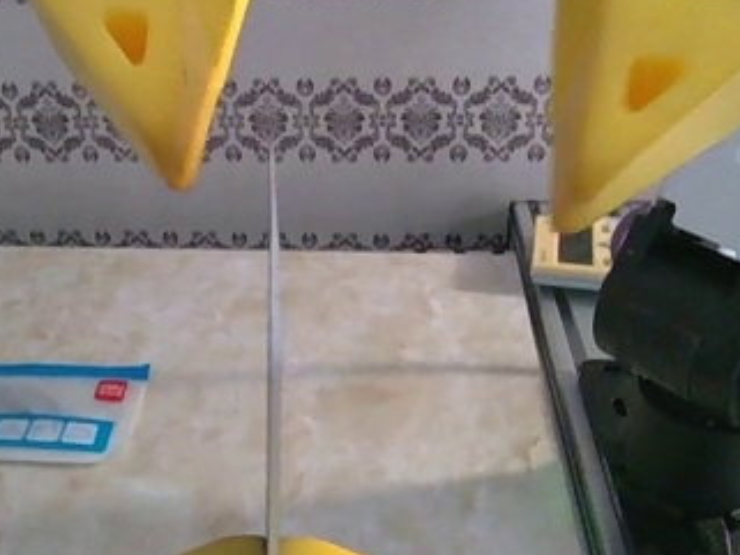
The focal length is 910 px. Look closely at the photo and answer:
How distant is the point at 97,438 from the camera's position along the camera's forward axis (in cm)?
49.5

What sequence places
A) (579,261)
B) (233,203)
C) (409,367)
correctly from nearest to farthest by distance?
(409,367) < (579,261) < (233,203)

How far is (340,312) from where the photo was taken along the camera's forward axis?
2.006ft

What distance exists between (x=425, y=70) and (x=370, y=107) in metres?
0.050

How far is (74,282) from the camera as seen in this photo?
0.640 meters

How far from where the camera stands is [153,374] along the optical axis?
0.550 meters

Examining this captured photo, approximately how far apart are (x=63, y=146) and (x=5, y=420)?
29.4 cm

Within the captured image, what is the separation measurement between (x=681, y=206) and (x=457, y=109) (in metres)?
0.333

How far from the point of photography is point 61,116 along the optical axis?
70.9 cm

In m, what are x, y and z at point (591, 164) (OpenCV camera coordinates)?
(0.023, -0.012, 0.099)

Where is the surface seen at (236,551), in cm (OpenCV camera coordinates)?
(-1.3, 2.6, 8.7)

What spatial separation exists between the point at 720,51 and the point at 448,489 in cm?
40.0

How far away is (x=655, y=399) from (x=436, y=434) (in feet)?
0.420

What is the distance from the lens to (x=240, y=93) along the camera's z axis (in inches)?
27.46

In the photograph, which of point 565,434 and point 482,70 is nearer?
point 565,434

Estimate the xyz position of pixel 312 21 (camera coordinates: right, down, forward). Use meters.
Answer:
(-0.043, -0.190, 0.668)

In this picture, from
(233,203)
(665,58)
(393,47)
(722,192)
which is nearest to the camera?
(665,58)

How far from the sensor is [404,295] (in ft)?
2.066

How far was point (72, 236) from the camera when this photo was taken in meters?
0.762

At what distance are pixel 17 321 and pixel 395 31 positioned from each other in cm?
34.2

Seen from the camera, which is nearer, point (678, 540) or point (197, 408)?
point (678, 540)

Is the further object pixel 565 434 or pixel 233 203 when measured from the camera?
pixel 233 203

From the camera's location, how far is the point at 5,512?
0.451 meters
